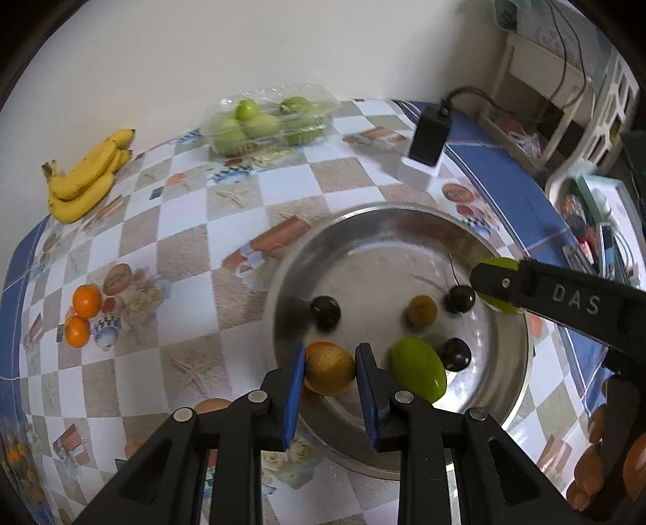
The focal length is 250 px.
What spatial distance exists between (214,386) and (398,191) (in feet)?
0.933

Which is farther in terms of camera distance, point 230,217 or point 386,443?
point 230,217

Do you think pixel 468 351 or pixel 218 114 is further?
pixel 218 114

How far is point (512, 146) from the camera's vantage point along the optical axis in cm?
37.8

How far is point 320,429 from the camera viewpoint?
14.7cm

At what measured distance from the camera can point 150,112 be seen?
0.896ft

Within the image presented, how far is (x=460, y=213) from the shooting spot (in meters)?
0.268

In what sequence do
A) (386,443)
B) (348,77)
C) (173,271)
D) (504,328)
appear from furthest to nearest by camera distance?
(348,77) → (173,271) → (504,328) → (386,443)

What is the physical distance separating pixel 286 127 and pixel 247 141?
54 millimetres

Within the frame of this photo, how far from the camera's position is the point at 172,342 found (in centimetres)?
19.1

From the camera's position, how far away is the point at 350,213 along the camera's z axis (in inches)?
8.42

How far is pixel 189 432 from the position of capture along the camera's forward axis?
56mm

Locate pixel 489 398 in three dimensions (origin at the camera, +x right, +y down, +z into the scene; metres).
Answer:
(0.145, 0.102, 0.169)

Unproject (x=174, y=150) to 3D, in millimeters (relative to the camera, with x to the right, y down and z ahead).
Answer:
(-259, -228, 317)

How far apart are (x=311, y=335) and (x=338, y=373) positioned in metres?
0.089

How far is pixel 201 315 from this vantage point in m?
0.203

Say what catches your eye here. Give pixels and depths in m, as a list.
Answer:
- checkered tablecloth [189, 226]: 0.243 m
- small yellow-brown round fruit [330, 368]: 0.110 m
- round steel bowl [362, 226]: 0.223 m

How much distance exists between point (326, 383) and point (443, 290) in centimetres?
16.3
